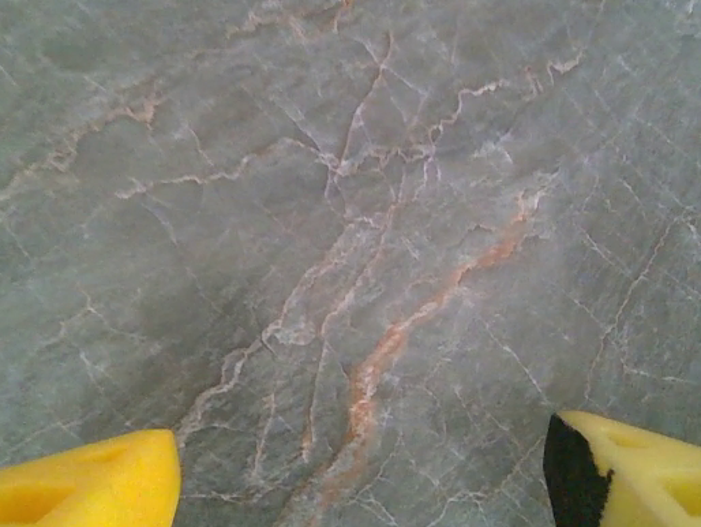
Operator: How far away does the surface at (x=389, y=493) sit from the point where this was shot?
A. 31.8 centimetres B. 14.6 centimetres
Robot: B
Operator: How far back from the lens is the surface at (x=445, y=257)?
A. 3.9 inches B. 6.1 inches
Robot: B
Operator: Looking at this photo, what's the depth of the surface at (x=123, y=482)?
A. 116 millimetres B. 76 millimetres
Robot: B
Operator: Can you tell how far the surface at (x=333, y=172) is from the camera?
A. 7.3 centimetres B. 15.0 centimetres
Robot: B
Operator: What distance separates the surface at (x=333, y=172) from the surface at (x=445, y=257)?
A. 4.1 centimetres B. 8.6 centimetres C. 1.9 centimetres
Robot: A
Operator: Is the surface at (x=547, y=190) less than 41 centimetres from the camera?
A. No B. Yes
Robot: B
